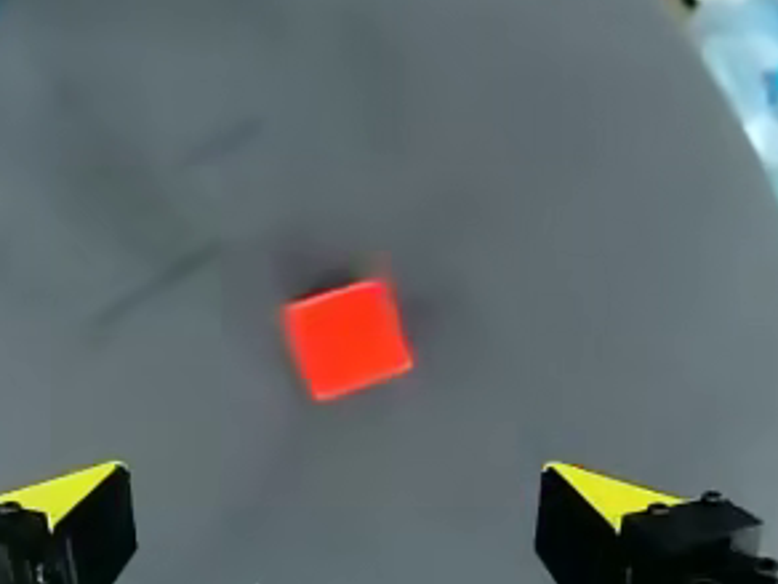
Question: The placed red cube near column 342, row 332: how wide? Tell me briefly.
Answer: 3.2 cm or so.

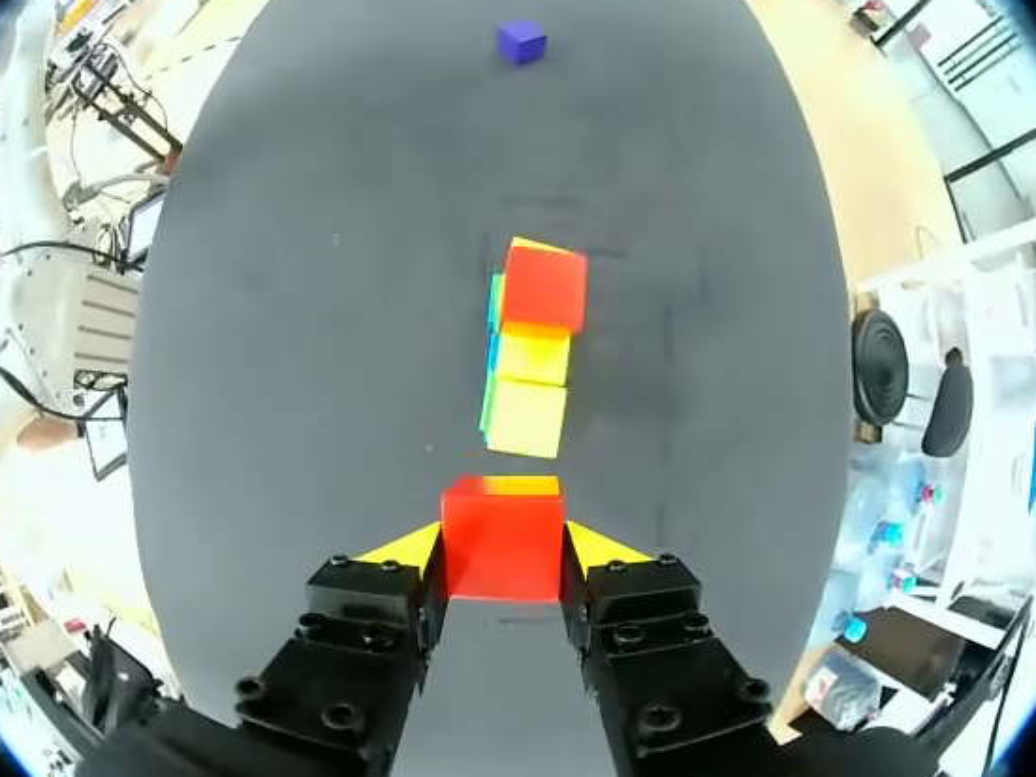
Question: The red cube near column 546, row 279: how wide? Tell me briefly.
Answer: 2.9 cm or so.

